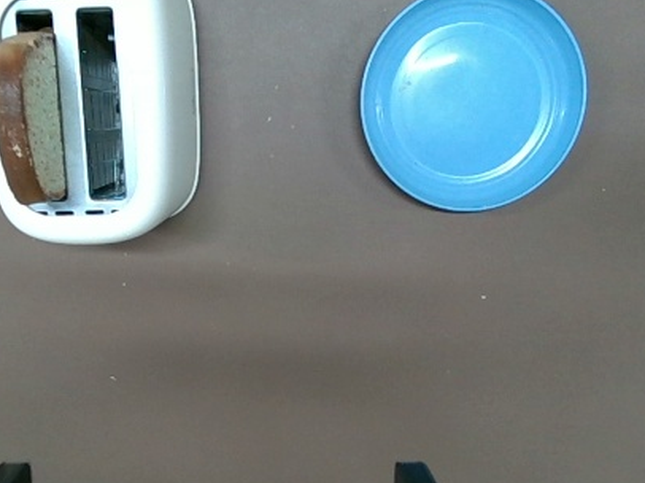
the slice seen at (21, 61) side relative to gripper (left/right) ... left
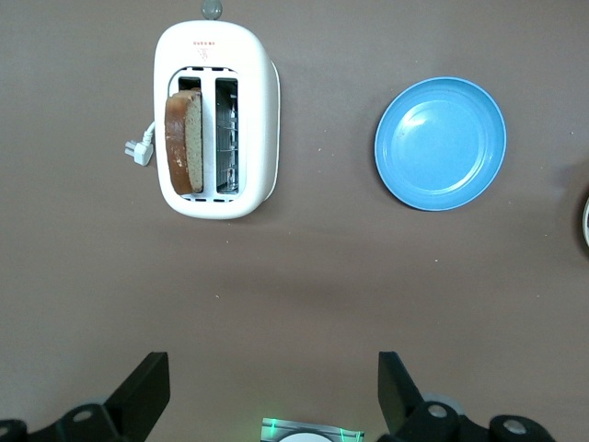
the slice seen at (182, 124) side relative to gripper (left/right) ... left
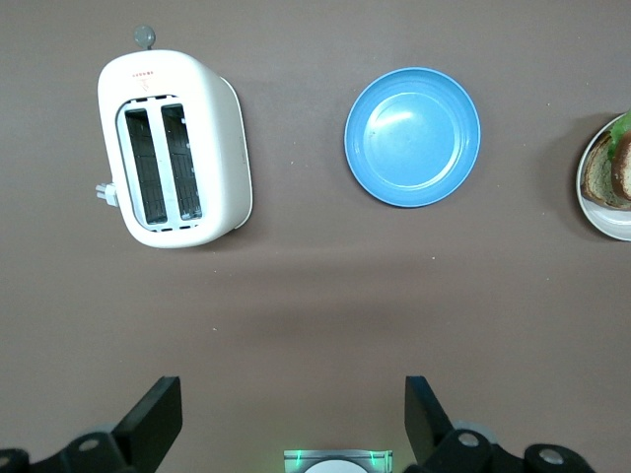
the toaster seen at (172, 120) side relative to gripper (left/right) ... left
